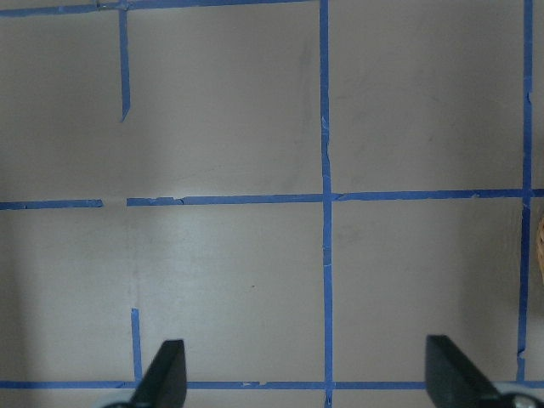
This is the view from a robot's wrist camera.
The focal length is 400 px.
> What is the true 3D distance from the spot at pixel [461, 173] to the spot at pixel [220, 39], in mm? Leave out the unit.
329
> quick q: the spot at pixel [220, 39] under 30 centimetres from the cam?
no
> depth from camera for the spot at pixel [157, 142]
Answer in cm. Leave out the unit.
48.6
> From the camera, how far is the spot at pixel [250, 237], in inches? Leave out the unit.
19.2
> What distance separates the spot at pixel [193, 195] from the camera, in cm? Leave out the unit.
48.8
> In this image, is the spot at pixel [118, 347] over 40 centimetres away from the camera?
yes
